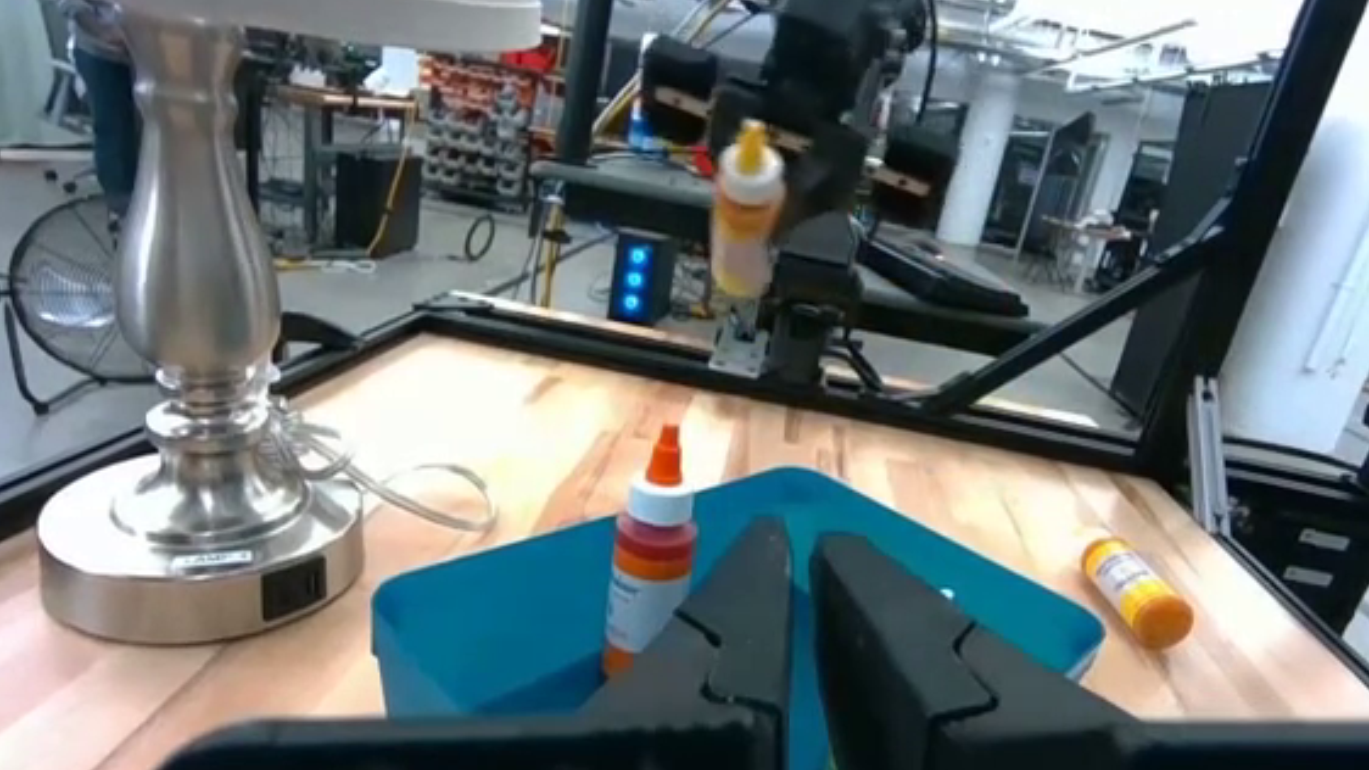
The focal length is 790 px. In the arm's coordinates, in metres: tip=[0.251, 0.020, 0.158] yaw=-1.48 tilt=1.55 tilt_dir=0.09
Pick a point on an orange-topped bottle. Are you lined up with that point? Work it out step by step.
Orange-topped bottle: at (658, 532)
Where the gripper would land if lowered vertically: below the picture
Offset right in the picture: about -0.024 m
Offset up in the picture: about 0.186 m
Picture right, in the arm's axes = (cos(yaw), sin(yaw)) = (cos(-1.48), sin(-1.48)) = (0.091, -0.996)
Picture up, in the arm's axes = (-sin(yaw), cos(yaw)) = (0.996, 0.091)
Move = offset right * picture right + offset up * picture up = -0.024 * (0.091, -0.996) + 0.186 * (0.996, 0.091) = (0.183, 0.041) m
Target = tip + move = (0.251, 0.020) + (0.183, 0.041) = (0.434, 0.061) m
Length of the move = sqrt(0.183^2 + 0.041^2) = 0.188 m
Lined up (within 0.02 m)? 0.188 >= 0.02, so no
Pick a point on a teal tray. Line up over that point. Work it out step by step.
Teal tray: at (490, 620)
Where the gripper would land if lowered vertically: below the picture
Offset right in the picture: about -0.088 m
Offset up in the picture: about 0.188 m
Picture right, in the arm's axes = (cos(yaw), sin(yaw)) = (cos(-1.48), sin(-1.48)) = (0.091, -0.996)
Picture up, in the arm's axes = (-sin(yaw), cos(yaw)) = (0.996, 0.091)
Move = offset right * picture right + offset up * picture up = -0.088 * (0.091, -0.996) + 0.188 * (0.996, 0.091) = (0.179, 0.105) m
Target = tip + move = (0.251, 0.020) + (0.179, 0.105) = (0.430, 0.125) m
Length of the move = sqrt(0.179^2 + 0.105^2) = 0.208 m
Already lined up (within 0.02 m)? 0.208 >= 0.02, so no
